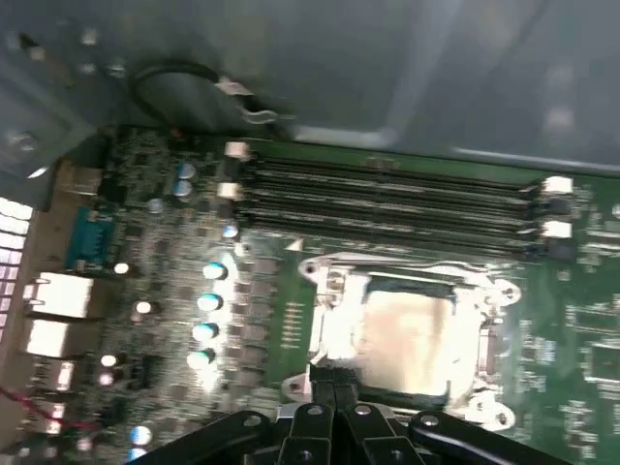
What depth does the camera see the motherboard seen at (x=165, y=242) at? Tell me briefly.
Roughly 19.4 centimeters.

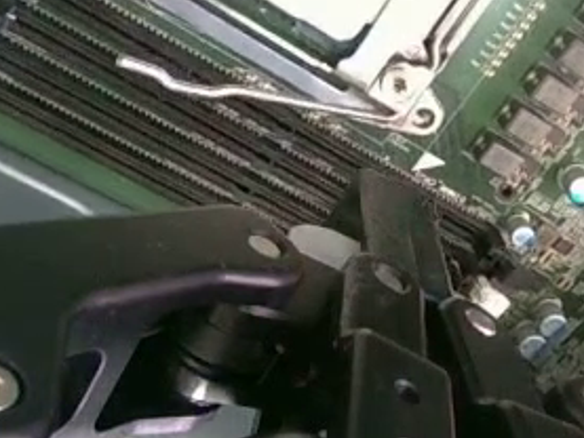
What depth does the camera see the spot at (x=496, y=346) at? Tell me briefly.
Roughly 12.4 centimeters.

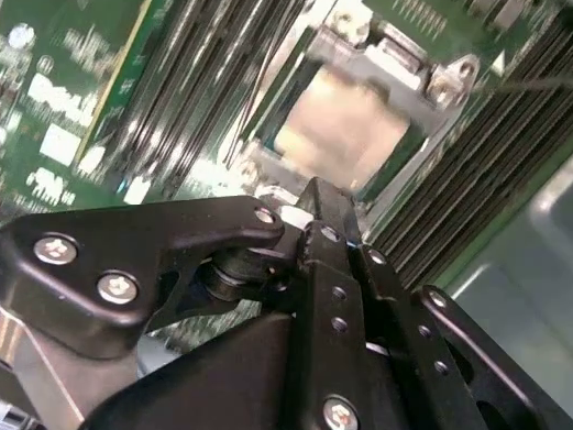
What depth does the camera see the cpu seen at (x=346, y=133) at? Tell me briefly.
Roughly 17.5 centimeters.

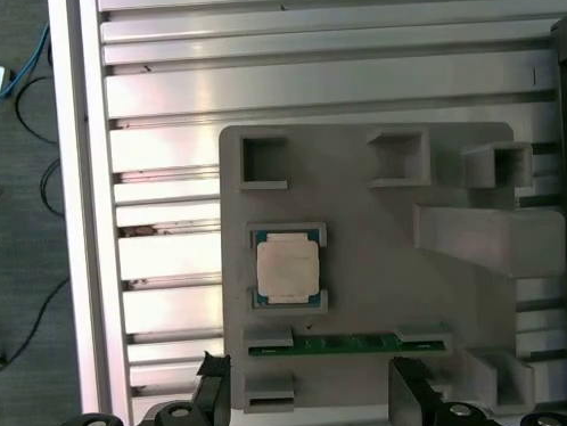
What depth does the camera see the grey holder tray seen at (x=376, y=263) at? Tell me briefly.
Roughly 33.2 centimeters.

